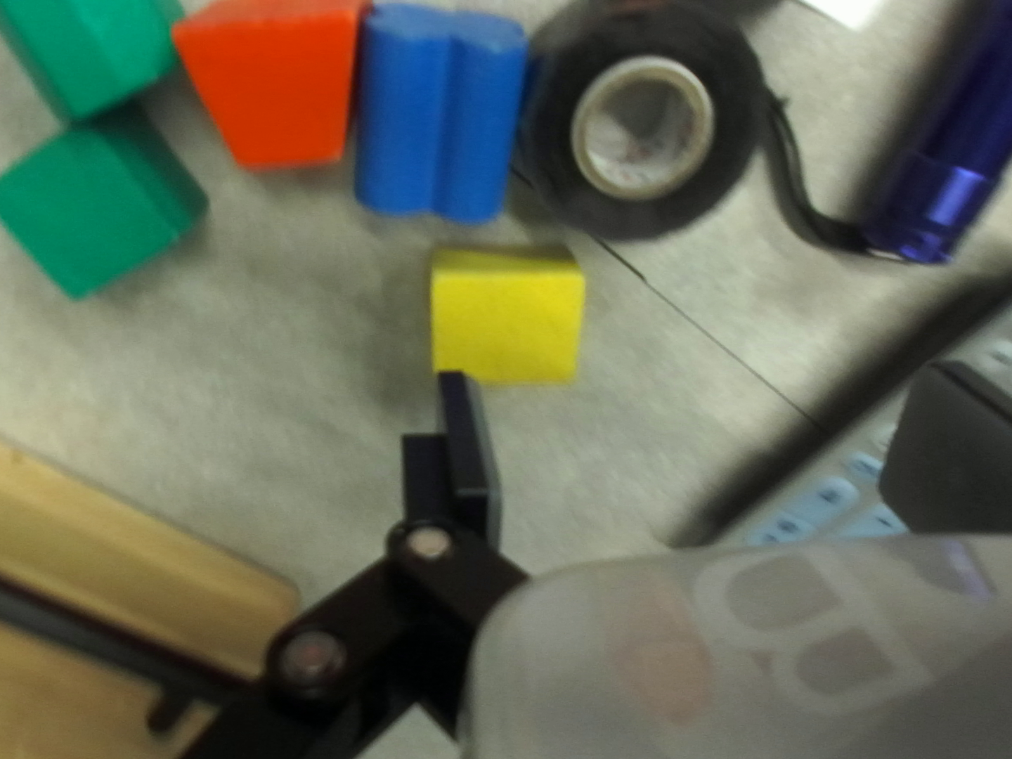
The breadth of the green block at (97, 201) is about 1.8in.
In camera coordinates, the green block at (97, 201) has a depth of 7.7in.
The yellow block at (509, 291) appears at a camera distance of 7.9in.
